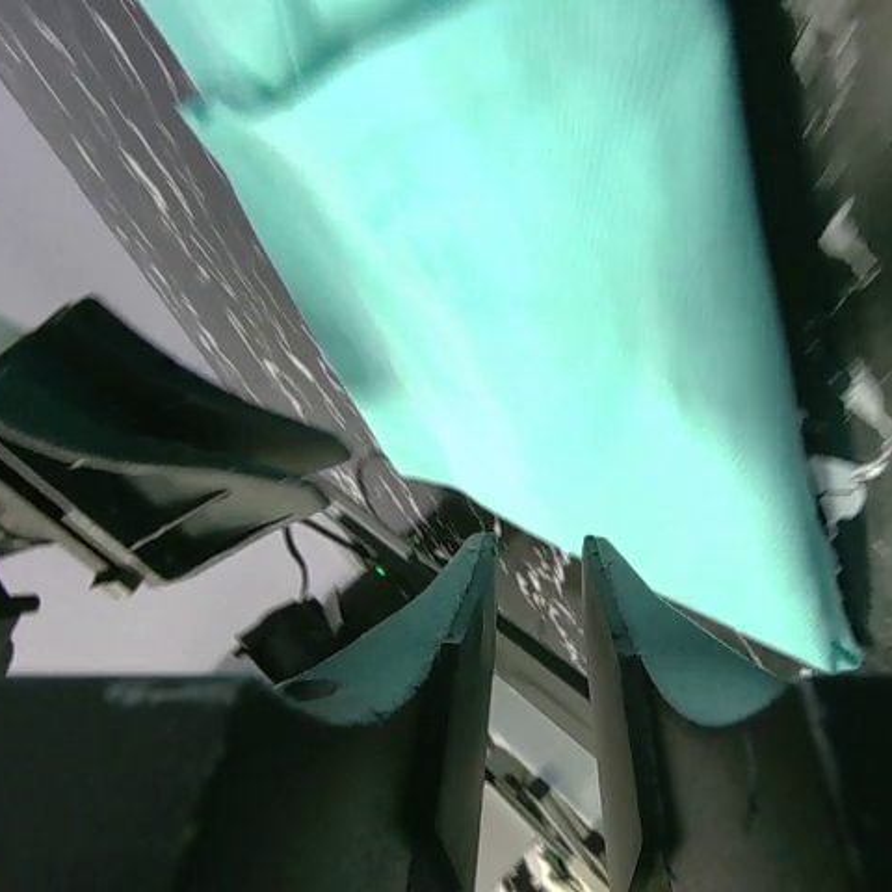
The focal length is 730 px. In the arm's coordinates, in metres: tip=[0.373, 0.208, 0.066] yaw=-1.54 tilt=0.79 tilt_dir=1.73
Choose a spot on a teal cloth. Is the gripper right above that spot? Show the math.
Teal cloth: pixel (495, 196)
Going straight down, the gripper lands at: (685, 415)
Gap right in the picture ≈ -0.056 m
Gap up in the picture ≈ 0.034 m
Picture right, in the arm's axes = (cos(yaw), sin(yaw)) = (cos(-1.54), sin(-1.54)) = (0.031, -1.000)
Picture up, in the arm's axes = (-sin(yaw), cos(yaw)) = (1.000, 0.031)
Move = gap right × picture right + gap up × picture up = -0.056 × (0.031, -1.000) + 0.034 × (1.000, 0.031) = (0.032, 0.057) m
Goal = tip + move = (0.373, 0.208) + (0.032, 0.057) = (0.405, 0.265) m
Distance to move = √(0.032² + 0.057²) = 0.065 m
Lined up (within 0.02 m)? 0.065 ≥ 0.02, so no
